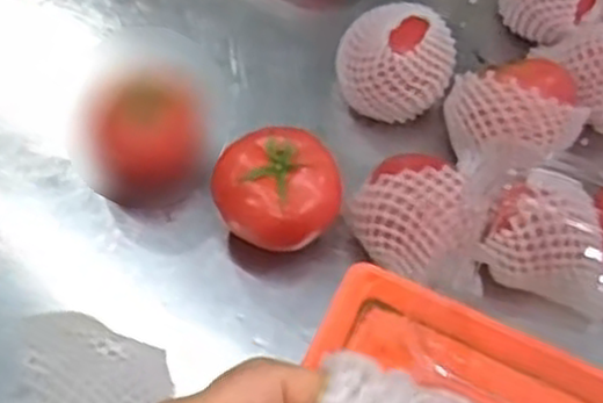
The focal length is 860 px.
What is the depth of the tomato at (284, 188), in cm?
59.9
